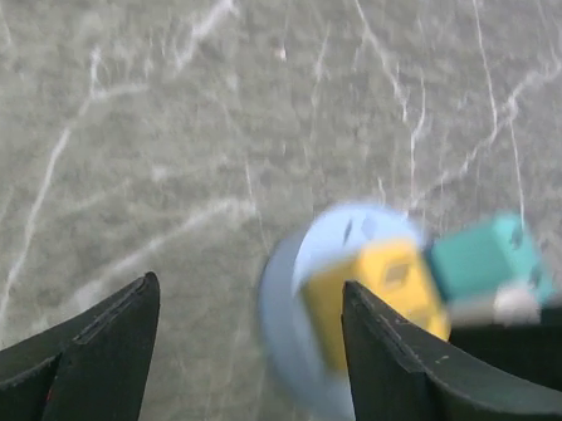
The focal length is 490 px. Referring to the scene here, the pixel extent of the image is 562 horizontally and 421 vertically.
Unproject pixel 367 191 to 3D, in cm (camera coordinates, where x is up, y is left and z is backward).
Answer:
(1.1, -5.0, -28.6)

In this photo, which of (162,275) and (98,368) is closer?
(98,368)

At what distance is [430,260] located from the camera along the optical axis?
21.7cm

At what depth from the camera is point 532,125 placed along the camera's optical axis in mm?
426

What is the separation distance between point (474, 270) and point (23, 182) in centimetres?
18.4

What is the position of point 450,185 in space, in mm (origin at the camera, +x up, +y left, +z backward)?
(16, -113, -330)

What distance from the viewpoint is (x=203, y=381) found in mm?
192

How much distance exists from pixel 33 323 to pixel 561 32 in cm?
59.7

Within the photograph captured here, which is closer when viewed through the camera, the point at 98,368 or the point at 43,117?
the point at 98,368

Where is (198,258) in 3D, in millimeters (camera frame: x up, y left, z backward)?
(-21, 36, -213)

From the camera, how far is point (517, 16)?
19.93 inches

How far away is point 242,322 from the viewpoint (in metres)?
0.211

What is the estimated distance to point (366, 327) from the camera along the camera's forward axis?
0.115m

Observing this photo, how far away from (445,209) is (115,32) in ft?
0.716

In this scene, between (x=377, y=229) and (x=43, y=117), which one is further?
(x=377, y=229)

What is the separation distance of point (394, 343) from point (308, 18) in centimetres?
27.4

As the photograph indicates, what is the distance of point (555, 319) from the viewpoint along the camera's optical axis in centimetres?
14.4

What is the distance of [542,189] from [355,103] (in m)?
0.184

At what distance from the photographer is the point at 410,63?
0.366 metres

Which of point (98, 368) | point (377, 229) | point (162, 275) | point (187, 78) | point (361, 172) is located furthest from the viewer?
point (361, 172)

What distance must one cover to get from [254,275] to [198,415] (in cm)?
6.6

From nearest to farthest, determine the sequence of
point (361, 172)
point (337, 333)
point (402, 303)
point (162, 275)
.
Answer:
1. point (402, 303)
2. point (337, 333)
3. point (162, 275)
4. point (361, 172)

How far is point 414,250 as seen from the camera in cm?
16.4
